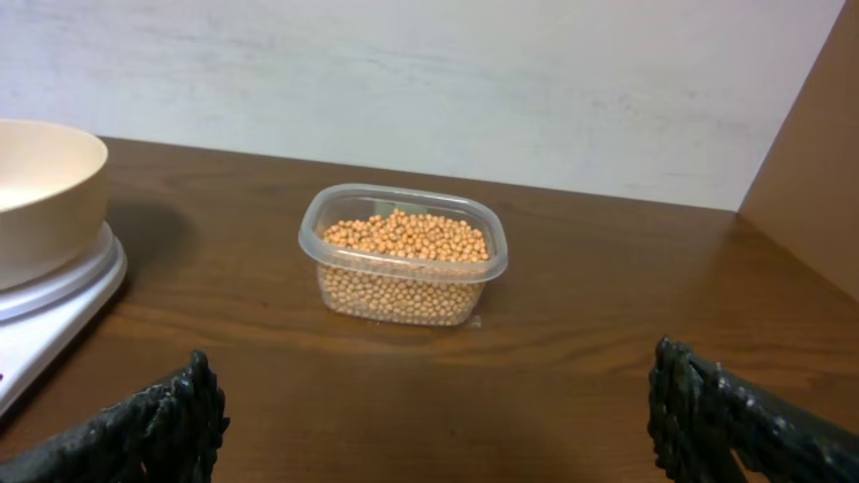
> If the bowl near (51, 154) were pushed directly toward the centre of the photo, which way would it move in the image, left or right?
right
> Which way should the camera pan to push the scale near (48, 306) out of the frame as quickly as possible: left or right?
right
